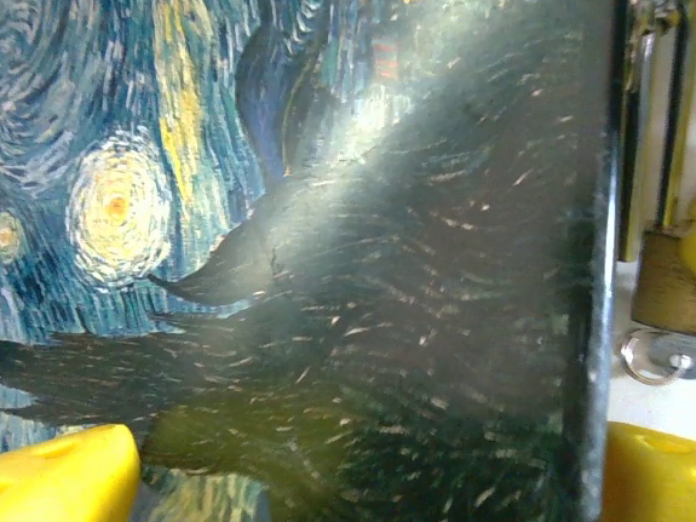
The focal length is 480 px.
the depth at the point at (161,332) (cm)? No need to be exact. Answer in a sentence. In camera coordinates, the point at (161,332) has a depth of 9 centimeters.
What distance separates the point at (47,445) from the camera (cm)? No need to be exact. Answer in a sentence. Measured from the camera, the point at (47,445) is 8 centimeters away.
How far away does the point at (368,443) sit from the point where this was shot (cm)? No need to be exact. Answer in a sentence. The z-distance from the camera to the point at (368,443) is 8 centimeters.
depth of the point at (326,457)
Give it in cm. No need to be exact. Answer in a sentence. Measured from the camera, the point at (326,457) is 8 centimeters away.
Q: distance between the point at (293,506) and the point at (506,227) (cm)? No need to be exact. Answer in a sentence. The Euclidean distance from the point at (293,506) to the point at (506,227) measures 6 centimeters.
